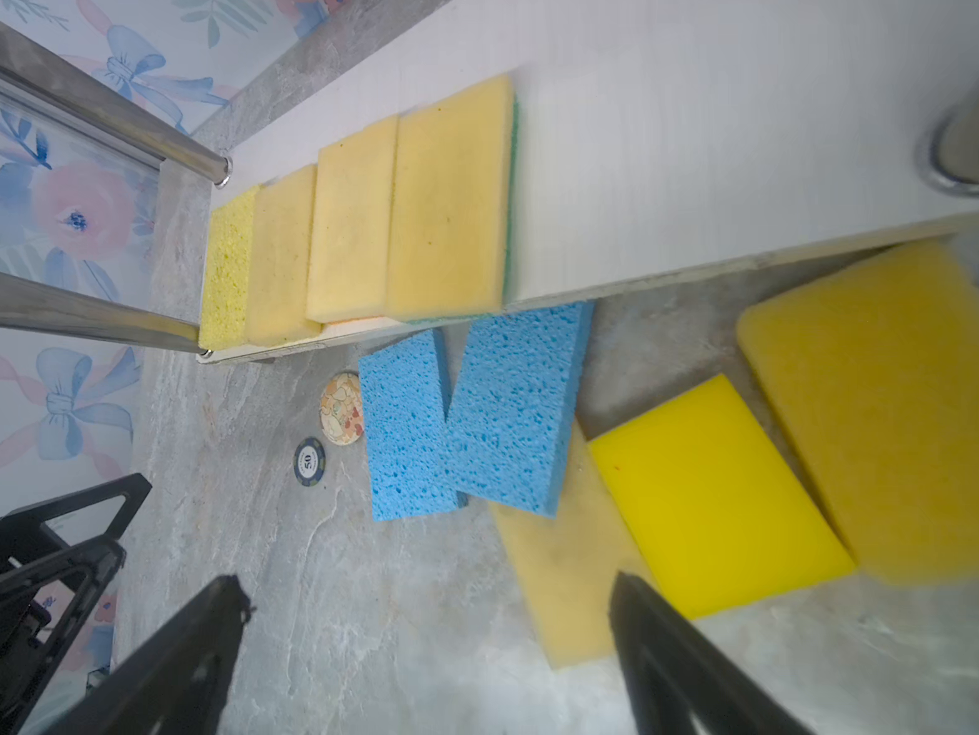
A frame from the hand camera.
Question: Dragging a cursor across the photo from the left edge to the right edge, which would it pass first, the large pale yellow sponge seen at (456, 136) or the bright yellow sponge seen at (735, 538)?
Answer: the large pale yellow sponge

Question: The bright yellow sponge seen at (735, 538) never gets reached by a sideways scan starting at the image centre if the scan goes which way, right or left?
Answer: left

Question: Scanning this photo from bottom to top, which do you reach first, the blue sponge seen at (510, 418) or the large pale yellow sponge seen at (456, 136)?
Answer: the blue sponge

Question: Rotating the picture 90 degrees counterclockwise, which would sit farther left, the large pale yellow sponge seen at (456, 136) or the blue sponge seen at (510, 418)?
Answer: the large pale yellow sponge

